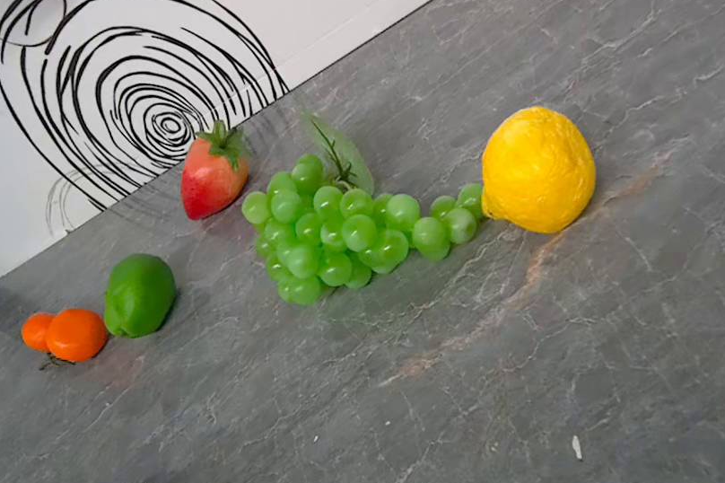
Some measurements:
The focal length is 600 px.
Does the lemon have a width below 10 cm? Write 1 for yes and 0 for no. 1
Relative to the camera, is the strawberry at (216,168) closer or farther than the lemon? Farther
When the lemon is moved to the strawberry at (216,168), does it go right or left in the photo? Left
